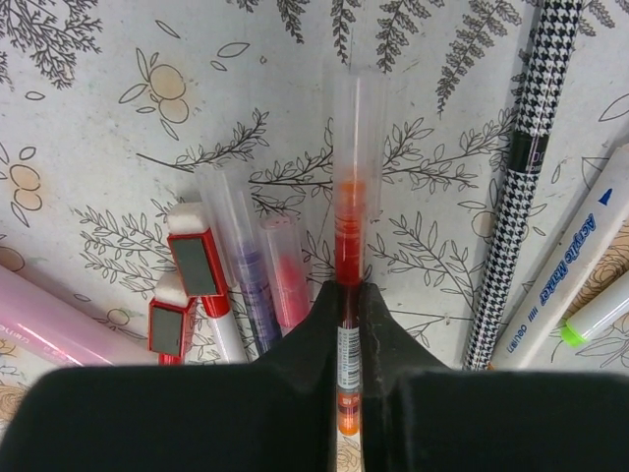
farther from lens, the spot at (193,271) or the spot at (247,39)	The spot at (193,271)
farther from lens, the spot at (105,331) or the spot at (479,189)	The spot at (105,331)
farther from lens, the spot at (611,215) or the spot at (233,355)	The spot at (233,355)
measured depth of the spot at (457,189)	12.9 centimetres
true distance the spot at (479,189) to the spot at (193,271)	9.5 centimetres
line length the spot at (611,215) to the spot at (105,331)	17.7 centimetres
